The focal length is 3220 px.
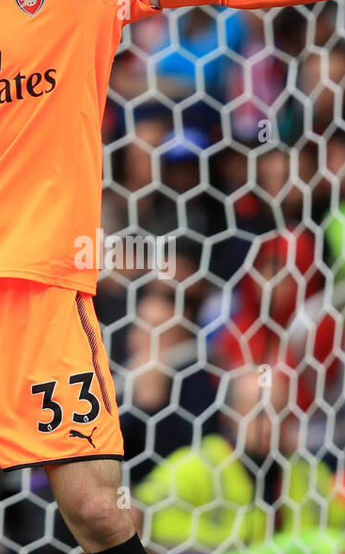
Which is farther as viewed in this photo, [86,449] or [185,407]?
[185,407]

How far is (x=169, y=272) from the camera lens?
869 cm

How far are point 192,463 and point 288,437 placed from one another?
12.0 inches

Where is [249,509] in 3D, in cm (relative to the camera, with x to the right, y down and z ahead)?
(16, 49, 682)

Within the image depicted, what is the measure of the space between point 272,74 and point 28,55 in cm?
402

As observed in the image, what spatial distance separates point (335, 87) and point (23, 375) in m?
3.22

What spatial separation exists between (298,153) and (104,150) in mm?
512

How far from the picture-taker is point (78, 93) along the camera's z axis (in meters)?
4.72

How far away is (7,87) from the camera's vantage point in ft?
15.4

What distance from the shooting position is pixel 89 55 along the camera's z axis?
15.6 feet

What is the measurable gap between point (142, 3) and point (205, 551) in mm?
3204

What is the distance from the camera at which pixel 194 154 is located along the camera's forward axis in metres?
8.68

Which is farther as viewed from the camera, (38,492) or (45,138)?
(38,492)

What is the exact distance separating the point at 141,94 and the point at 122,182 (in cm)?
32

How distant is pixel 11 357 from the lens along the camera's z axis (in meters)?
4.60

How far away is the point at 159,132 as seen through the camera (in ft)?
28.7

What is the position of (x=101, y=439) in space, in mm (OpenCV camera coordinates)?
(-102, 232, 4587)

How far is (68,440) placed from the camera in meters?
4.55

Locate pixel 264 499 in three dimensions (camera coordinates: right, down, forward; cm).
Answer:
(24, 57, 827)

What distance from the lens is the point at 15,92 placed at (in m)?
4.68

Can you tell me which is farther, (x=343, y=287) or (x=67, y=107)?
(x=343, y=287)
